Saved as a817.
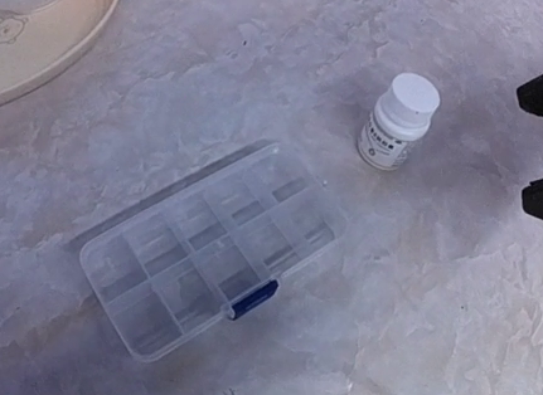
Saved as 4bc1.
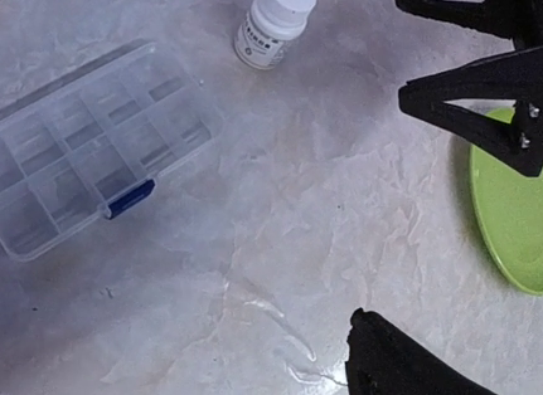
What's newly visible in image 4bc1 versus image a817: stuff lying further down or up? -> down
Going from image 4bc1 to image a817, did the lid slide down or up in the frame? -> down
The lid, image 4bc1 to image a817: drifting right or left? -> right
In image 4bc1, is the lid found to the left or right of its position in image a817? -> left
